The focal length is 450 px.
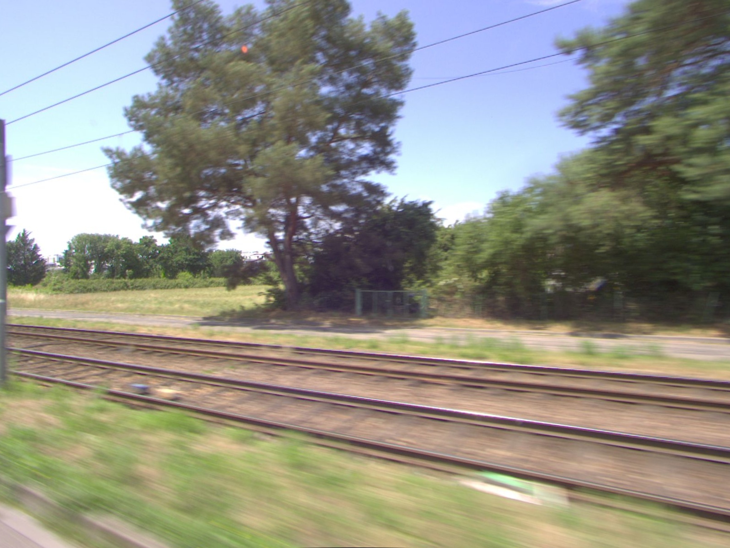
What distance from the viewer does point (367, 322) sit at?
2059 centimetres

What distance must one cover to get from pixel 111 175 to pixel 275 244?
801cm

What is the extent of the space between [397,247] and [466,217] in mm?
4647

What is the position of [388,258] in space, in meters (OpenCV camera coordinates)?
(1.19, -0.73, 22.58)

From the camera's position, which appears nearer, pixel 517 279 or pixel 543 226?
pixel 543 226

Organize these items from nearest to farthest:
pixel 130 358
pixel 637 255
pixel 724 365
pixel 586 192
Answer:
pixel 724 365 < pixel 130 358 < pixel 586 192 < pixel 637 255

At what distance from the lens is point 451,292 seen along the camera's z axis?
20.6 m

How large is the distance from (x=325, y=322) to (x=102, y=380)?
40.8 feet

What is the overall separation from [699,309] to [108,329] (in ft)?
70.4

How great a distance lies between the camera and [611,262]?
16343 mm

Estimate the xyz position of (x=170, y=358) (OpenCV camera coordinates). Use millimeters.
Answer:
(-4929, 2055, 11187)

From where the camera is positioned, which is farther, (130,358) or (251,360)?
(130,358)

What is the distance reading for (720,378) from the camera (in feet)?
26.4

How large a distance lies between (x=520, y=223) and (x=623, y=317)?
15.8 ft

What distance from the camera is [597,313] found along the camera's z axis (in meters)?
16.8

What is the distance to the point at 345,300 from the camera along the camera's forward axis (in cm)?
2245

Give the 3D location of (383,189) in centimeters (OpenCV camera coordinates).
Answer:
(90, -405, 2248)

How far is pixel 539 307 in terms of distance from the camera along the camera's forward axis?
18.3m

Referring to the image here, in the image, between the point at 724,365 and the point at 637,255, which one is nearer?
the point at 724,365

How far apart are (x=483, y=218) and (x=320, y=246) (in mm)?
7438

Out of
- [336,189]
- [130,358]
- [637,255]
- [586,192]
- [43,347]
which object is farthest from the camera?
[336,189]

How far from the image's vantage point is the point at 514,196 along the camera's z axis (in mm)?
16717

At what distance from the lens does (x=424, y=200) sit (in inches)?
969
